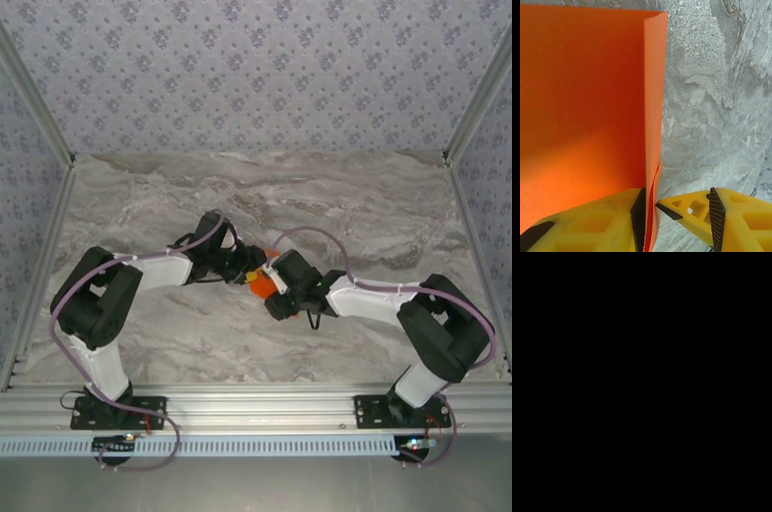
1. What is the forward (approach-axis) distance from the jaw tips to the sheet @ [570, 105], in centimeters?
Around 1.7cm to go.
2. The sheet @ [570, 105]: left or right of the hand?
Confirmed: left.
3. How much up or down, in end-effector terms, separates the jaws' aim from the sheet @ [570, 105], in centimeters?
About 3.5cm up.
